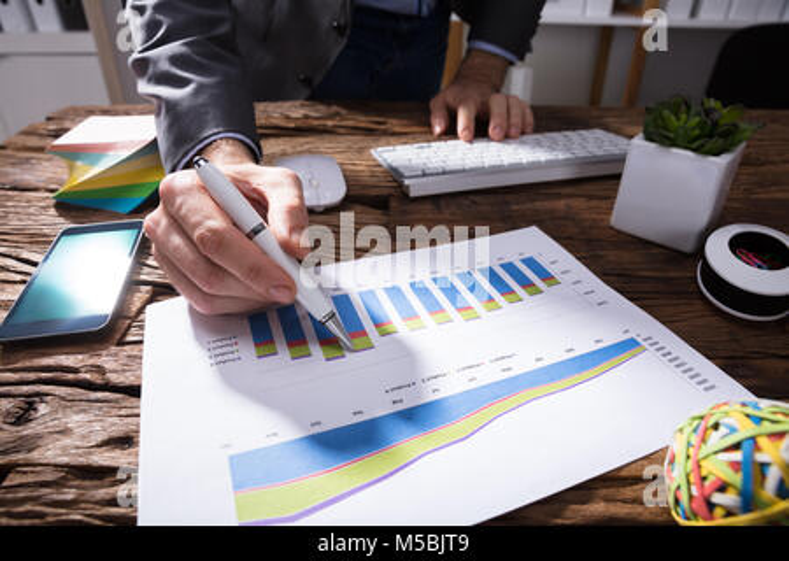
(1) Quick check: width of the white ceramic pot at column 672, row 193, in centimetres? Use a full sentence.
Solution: The estimated width of the white ceramic pot at column 672, row 193 is 8.1cm.
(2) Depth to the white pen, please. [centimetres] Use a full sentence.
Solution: From where the picture was taken, the white pen is about 31.3cm away.
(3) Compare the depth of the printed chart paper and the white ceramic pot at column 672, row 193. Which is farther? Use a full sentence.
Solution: Of the printed chart paper and the white ceramic pot at column 672, row 193, the one sitting further away is the white ceramic pot.
